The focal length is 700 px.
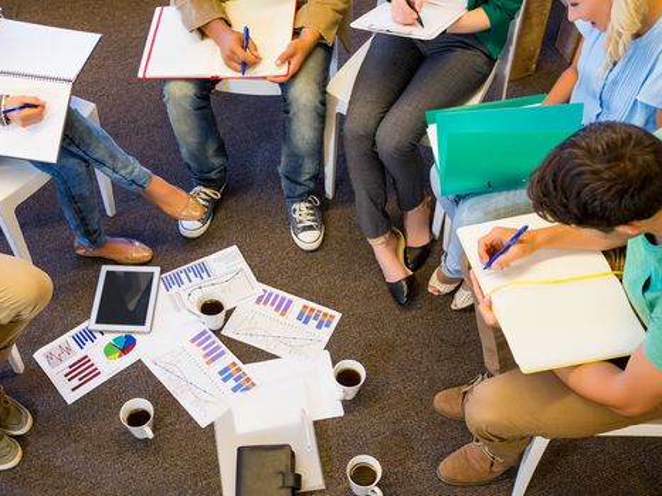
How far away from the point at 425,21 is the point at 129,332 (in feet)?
4.30

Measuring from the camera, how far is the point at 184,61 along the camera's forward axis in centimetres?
216

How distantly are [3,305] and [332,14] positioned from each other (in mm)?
1323

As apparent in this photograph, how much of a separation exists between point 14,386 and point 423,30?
161cm

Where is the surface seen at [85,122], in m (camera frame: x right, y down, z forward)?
(-0.76, -0.39, 2.13)

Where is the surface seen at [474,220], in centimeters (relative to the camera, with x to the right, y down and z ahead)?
(38, -7, 190)

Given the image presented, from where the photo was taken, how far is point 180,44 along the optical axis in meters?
2.22

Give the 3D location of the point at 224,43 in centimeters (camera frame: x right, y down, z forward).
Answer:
(-33, -63, 215)

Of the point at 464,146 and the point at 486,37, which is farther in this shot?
the point at 486,37

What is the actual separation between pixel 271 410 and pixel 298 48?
111cm

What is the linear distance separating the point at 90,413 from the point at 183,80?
110 centimetres

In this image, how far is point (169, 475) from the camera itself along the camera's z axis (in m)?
1.96

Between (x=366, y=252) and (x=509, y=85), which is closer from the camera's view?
(x=366, y=252)

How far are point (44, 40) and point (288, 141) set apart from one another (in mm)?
820

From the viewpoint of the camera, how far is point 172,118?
7.71 ft

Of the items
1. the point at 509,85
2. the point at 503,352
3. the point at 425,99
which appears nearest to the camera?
the point at 503,352

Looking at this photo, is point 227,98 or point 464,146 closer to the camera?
point 464,146

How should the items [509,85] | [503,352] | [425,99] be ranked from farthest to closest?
[509,85], [425,99], [503,352]

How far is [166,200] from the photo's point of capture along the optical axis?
239 cm

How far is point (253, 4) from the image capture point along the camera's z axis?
2.32 m

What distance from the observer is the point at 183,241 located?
8.23ft

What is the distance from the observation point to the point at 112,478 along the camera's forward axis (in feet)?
6.41

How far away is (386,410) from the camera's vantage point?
2091 mm
